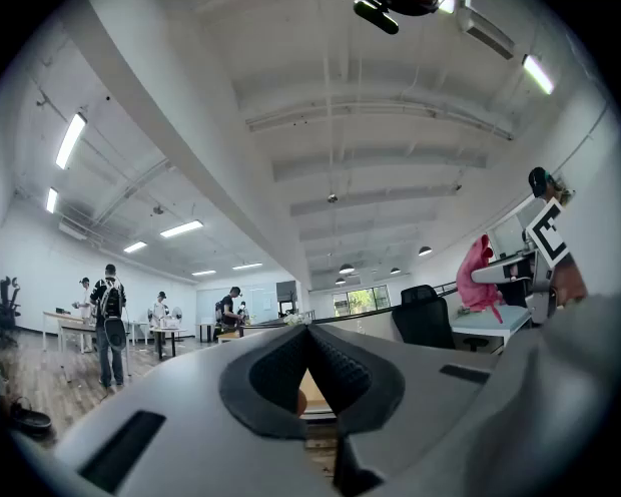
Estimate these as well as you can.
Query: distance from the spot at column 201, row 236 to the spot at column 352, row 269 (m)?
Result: Estimated: 4.79 m.
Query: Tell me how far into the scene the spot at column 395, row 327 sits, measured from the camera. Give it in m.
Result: Estimated at 1.17 m.
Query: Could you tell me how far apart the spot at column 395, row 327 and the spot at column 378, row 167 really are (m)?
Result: Approximately 3.13 m.
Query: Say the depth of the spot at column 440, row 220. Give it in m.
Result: Looks like 4.61 m.
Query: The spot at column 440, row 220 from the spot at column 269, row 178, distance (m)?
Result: It's about 5.90 m.
